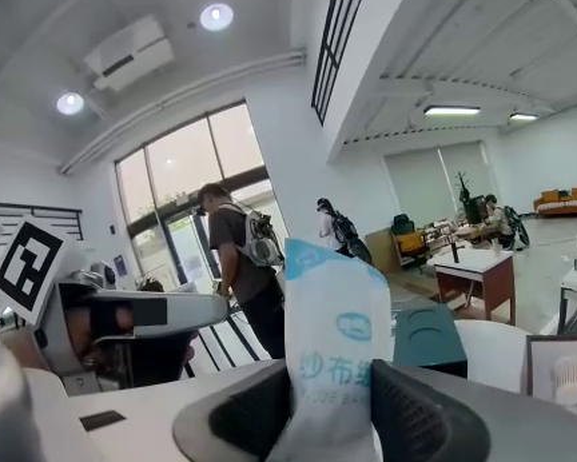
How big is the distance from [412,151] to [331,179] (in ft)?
7.35

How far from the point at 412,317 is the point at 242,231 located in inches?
44.86

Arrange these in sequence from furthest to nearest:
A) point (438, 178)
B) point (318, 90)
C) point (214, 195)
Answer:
point (438, 178) > point (318, 90) > point (214, 195)

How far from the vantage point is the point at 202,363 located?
2256 mm

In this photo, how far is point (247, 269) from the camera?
1363mm

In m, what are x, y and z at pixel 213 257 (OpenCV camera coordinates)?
(-1.720, 0.557, 4.570)

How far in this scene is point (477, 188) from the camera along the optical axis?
4.11 meters

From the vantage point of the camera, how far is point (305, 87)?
437.5cm

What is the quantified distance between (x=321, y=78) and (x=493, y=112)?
3966 millimetres

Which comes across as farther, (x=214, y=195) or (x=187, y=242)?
(x=187, y=242)

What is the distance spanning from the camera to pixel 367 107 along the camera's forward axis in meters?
2.86

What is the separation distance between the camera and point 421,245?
3.60 meters

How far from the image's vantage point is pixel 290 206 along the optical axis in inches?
164.49

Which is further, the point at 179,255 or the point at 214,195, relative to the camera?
the point at 179,255

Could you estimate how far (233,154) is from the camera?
4671 mm

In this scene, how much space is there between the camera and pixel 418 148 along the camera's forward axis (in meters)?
4.29

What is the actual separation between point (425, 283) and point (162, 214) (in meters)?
5.52

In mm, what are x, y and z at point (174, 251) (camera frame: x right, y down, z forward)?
(-2671, 417, 4569)

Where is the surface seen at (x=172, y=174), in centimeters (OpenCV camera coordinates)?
(-274.9, -137.9, 467.2)

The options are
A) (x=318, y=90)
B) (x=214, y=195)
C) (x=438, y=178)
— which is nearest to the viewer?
(x=214, y=195)

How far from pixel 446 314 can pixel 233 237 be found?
1.22 metres

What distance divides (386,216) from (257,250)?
3.68 metres

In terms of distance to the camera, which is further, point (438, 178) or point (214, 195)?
point (438, 178)
